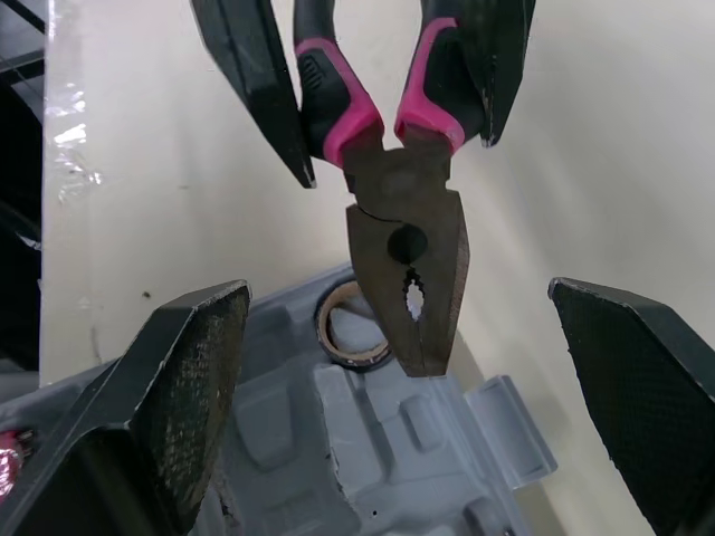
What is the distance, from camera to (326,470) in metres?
0.184

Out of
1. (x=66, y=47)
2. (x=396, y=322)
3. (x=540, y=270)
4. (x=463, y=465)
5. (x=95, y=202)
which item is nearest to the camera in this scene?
(x=396, y=322)

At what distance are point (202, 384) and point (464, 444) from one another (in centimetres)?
14.2

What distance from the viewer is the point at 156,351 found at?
0.213 ft

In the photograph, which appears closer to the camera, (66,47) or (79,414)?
(79,414)

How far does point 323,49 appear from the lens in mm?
117

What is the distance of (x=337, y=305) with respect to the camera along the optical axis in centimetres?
21.3

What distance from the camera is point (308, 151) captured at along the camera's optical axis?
0.381ft

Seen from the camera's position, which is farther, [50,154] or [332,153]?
[50,154]

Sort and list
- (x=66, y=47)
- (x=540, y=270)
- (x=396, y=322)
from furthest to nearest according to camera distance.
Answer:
(x=66, y=47) > (x=540, y=270) > (x=396, y=322)

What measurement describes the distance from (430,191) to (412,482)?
12.9 centimetres

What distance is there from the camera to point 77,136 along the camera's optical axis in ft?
0.976

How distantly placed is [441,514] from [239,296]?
0.439ft

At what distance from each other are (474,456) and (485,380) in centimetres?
3.5

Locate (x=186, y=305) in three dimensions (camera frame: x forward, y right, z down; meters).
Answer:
(0.075, -0.029, 0.006)

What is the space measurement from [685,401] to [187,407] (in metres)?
0.074

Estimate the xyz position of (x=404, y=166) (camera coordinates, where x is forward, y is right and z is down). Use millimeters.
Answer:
(110, 12, -25)

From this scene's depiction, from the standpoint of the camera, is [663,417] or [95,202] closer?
[663,417]

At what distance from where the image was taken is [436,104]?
110mm

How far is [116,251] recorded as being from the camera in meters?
0.253

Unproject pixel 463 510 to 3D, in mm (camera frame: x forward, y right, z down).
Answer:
(172, 43, 97)

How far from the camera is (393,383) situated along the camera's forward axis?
0.197 metres

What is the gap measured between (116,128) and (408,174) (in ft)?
0.876
